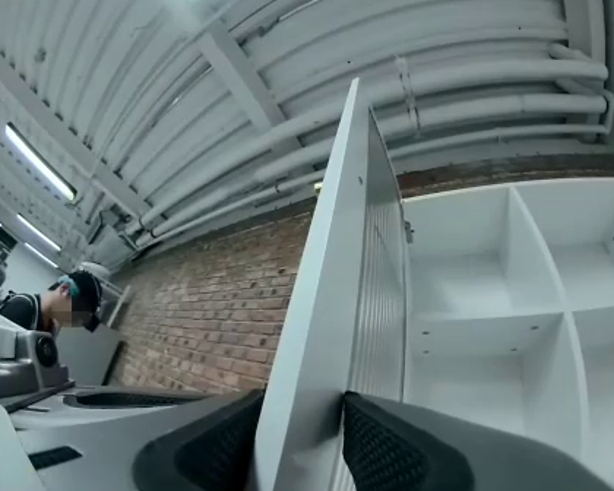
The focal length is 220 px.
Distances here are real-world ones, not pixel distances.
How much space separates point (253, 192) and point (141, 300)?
1.503 metres

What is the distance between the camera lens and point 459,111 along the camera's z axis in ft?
2.614

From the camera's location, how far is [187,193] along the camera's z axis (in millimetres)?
1497

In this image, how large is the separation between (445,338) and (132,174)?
279.5 cm

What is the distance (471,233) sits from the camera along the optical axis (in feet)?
1.743

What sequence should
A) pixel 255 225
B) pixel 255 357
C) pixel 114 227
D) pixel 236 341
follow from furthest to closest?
pixel 114 227 → pixel 255 225 → pixel 236 341 → pixel 255 357

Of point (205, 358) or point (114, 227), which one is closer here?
point (205, 358)

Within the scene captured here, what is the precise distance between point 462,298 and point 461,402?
26.9cm

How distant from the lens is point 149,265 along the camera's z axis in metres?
2.210

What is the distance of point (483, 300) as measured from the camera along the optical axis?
0.482 m

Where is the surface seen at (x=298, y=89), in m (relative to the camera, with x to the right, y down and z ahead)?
(-0.048, -0.951, 1.242)

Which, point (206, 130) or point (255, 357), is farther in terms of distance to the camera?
point (206, 130)

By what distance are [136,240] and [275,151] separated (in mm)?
1947

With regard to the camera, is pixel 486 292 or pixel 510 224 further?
pixel 486 292

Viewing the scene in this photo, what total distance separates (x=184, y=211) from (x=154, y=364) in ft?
3.818

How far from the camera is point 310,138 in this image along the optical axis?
1460mm

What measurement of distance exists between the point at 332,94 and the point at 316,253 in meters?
1.466

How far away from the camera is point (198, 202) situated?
1.583 m

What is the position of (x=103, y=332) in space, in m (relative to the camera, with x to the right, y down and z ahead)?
(-1.607, 0.614, 1.271)

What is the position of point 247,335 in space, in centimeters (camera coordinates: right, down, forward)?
(-25.8, 38.3, 88.0)

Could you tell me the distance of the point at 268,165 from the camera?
1264 mm

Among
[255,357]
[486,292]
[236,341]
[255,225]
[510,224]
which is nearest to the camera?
[510,224]

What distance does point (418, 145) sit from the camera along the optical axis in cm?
98.4
